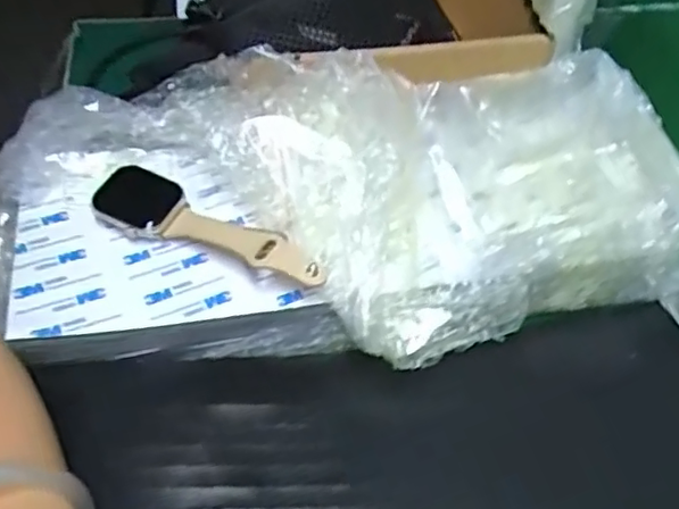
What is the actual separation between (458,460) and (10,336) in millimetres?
227

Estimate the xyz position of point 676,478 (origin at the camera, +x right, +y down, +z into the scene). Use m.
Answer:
(0.176, 0.118, 0.351)

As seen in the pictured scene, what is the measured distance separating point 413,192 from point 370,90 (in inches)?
2.39

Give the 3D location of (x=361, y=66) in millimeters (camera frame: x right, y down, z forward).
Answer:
(12, -102, 370)

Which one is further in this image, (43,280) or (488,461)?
(488,461)

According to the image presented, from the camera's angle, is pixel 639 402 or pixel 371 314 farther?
pixel 639 402

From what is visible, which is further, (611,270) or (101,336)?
(611,270)

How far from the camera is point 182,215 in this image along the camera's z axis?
349mm

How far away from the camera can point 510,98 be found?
398 millimetres

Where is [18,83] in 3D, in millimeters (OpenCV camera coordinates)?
(-227, -121, 489)

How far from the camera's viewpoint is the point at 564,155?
14.46 inches

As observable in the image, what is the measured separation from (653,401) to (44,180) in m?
0.337

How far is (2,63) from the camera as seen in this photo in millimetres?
472

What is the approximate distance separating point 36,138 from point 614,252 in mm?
308

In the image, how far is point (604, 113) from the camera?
1.252 feet

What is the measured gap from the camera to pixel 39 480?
0.816ft

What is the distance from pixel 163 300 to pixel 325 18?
0.613ft

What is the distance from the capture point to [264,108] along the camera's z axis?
0.357 meters

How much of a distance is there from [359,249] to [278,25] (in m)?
0.144

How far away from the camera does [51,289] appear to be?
1.057ft

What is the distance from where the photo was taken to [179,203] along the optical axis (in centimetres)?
35.1
